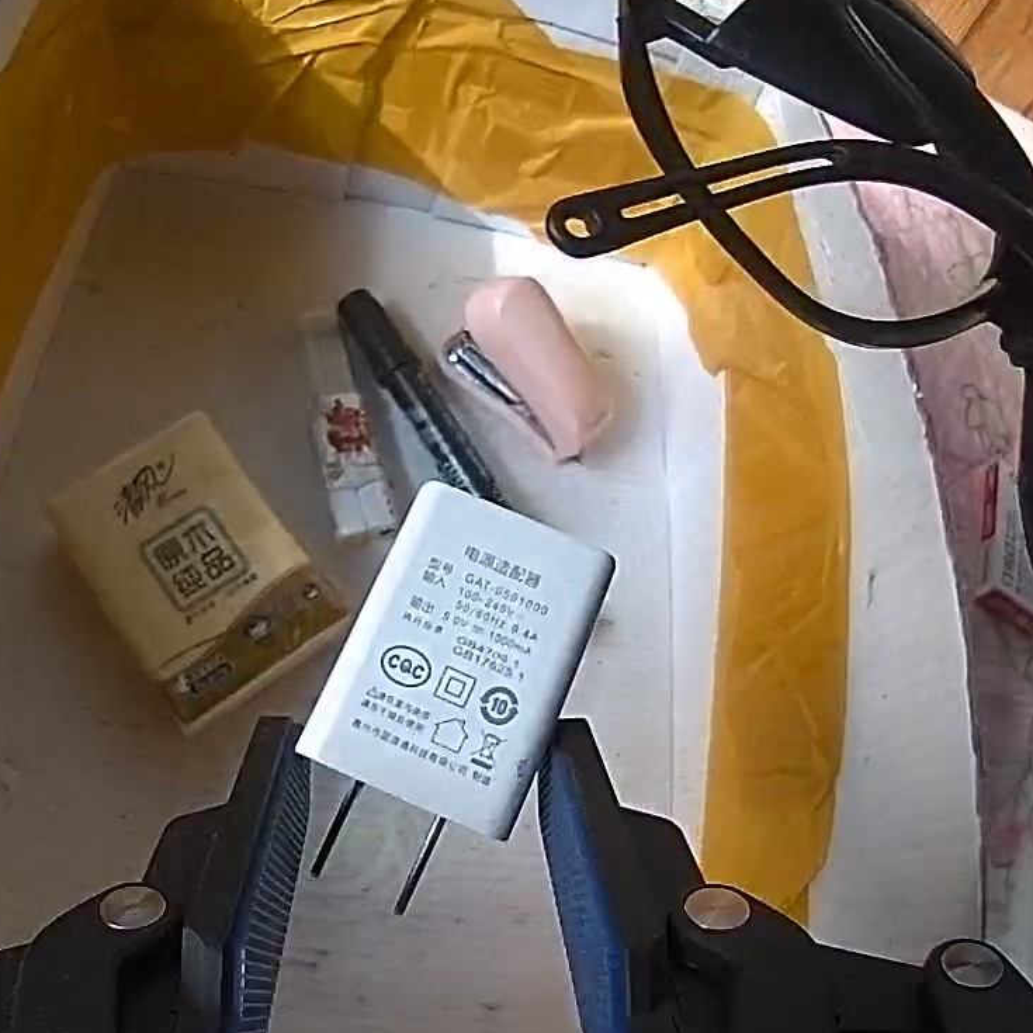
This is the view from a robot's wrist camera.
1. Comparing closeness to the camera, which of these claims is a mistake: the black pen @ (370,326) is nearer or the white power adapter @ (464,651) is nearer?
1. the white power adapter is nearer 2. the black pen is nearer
2
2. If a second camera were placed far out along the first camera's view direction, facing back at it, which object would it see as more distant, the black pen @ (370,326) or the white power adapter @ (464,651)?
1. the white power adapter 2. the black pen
1
